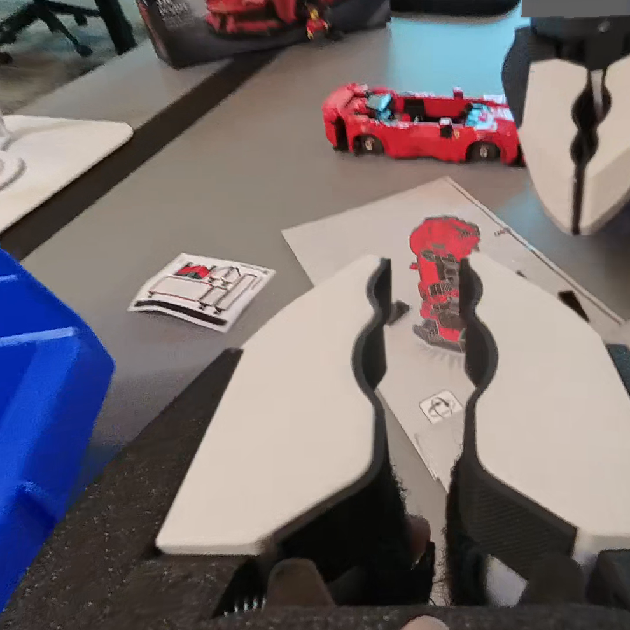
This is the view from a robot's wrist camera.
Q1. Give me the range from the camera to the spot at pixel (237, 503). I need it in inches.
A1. 2.9 in

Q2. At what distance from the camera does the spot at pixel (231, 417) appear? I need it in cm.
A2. 8.7 cm

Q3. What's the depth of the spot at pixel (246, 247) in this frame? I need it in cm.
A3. 34.0 cm

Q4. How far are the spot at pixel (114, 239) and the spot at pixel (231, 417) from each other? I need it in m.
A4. 0.314 m

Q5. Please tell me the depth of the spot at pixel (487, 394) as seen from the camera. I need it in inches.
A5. 3.2 in

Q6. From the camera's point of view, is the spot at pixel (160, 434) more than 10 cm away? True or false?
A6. false

